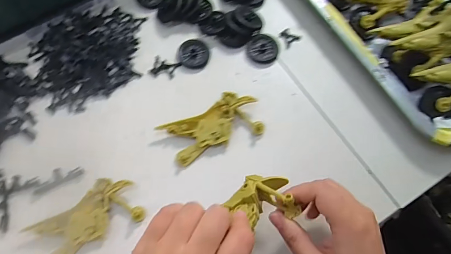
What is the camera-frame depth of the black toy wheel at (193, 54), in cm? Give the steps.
Edges: (177, 54), (209, 54)
True span across the line of sight ≈ 3.8 cm
Apparent span = 209 - 177 = 32 px
Focal length ≈ 330 px
Depth = focal length × true span / apparent span = 330 × 3.8 / 32 = 39.2 cm
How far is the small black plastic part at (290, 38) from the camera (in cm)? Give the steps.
Edges: (285, 47), (301, 36)
True span across the line of sight ≈ 2.3 cm
Apparent span = √((301 - 285)² + (47 - 36)²) = 19 px
Depth = focal length × true span / apparent span = 330 × 2.3 / 19 = 39.9 cm
